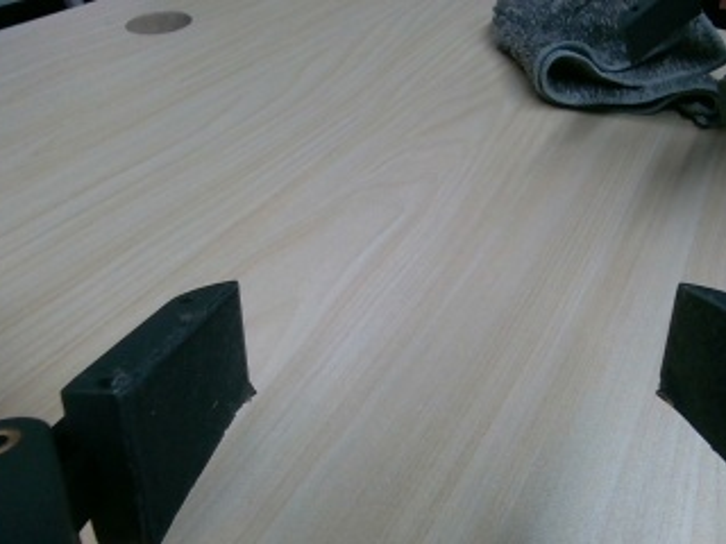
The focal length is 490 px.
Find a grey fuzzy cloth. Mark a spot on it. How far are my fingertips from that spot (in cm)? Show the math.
Where the fingertips would meet: pixel (452, 304), depth ≈ 11.4 cm
Grey fuzzy cloth: pixel (663, 85), depth ≈ 30.6 cm
Forward = object depth - fingertip depth = 30.6 - 11.4 = 19.2 cm
Right of the fingertips ≈ 14.9 cm
Down from the fingertips ≈ -12.5 cm
Total distance = √(forward² + right² + down²) = √(19.2² + 14.9² + (-12.5)²) = 27.3 cm
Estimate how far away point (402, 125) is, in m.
0.289
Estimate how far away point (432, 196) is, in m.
0.245
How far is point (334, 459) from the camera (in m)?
0.155
